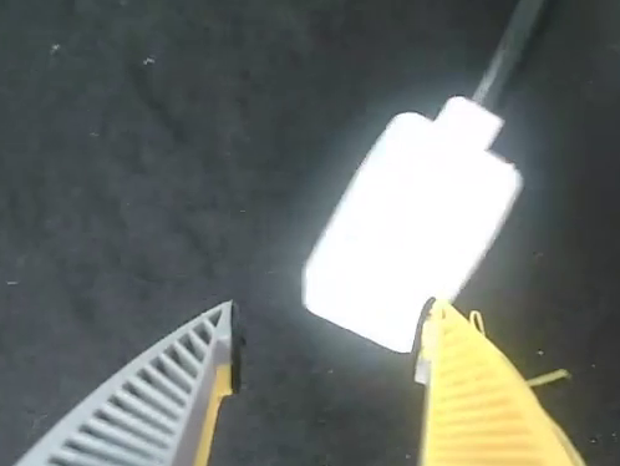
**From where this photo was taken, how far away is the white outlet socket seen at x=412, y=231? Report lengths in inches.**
4.8

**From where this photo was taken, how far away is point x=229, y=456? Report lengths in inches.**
6.5

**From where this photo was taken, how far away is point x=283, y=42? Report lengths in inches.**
5.1

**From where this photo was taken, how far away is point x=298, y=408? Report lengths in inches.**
6.3

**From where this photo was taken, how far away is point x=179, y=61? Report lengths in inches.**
5.2

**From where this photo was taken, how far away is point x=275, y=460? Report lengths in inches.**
6.5

